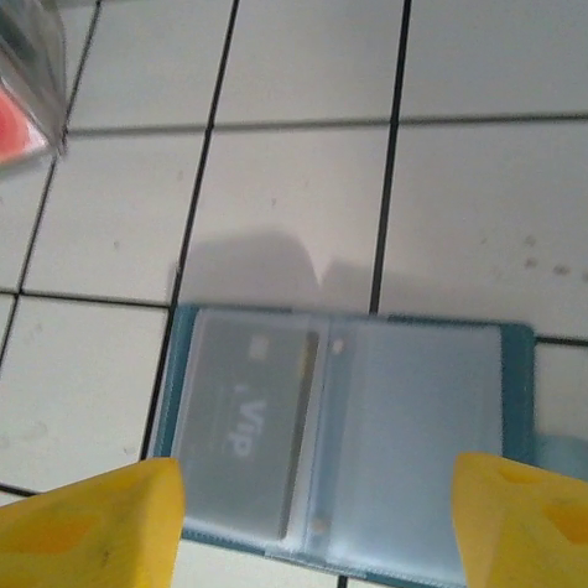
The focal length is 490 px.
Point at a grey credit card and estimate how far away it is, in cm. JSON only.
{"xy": [239, 426], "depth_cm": 21.0}
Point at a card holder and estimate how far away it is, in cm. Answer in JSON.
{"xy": [317, 430], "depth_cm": 20.1}
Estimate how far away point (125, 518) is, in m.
0.07
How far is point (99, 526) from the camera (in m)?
0.07
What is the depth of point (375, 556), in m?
0.18
